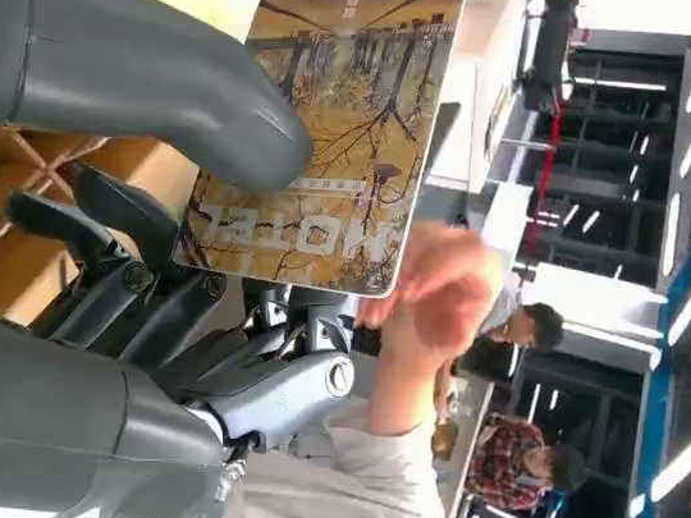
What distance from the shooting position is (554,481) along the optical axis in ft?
8.379

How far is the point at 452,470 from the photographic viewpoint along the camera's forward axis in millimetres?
2762

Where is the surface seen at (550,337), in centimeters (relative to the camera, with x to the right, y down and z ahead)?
(89.4, 34.2, 250.8)

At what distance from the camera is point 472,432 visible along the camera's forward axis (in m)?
2.819

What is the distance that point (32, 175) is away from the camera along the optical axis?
10.92 inches

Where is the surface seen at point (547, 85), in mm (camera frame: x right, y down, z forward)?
(292, -254, 828)

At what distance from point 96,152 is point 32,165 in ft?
0.118

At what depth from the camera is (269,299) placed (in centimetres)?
13.2

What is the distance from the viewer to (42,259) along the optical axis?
273 millimetres

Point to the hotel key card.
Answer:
[321, 122]

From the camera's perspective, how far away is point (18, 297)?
0.260 metres

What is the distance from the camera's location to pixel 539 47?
810 mm
